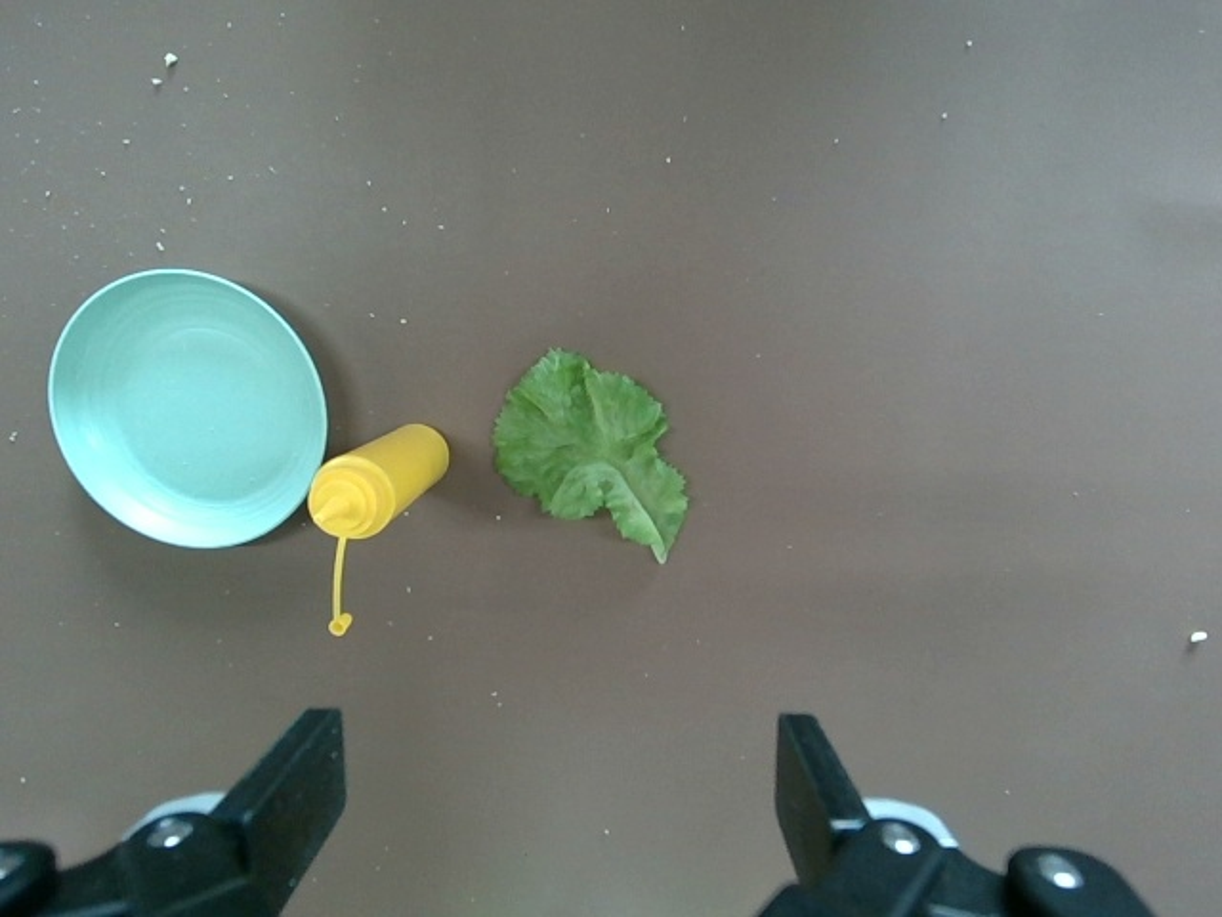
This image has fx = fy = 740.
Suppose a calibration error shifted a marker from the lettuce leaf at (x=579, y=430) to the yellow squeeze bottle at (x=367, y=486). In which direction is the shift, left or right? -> left
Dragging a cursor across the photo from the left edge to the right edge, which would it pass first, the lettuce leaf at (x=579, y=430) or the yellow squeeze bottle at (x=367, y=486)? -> the yellow squeeze bottle
